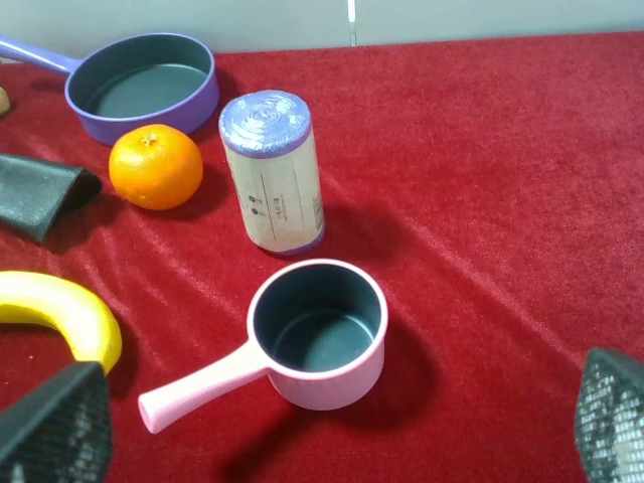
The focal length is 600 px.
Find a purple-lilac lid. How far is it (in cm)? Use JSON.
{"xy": [265, 125], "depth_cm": 40.0}
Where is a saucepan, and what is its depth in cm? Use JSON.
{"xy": [144, 79], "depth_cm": 64.1}
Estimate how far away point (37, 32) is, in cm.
67.1
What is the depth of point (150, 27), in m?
0.662
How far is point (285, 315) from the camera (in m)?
0.420
